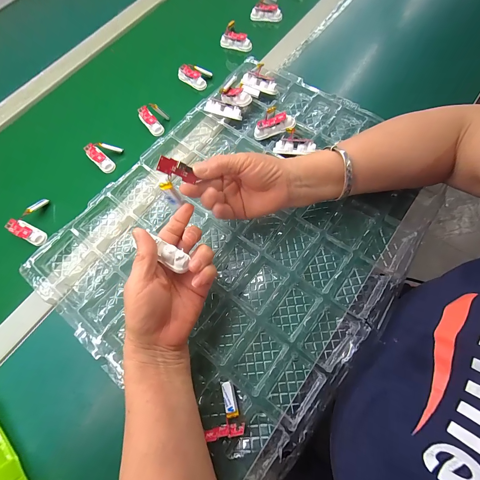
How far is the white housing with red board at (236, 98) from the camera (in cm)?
39.0
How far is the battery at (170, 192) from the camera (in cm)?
26.6
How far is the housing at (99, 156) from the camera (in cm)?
39.3
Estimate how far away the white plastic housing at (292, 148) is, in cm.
35.2
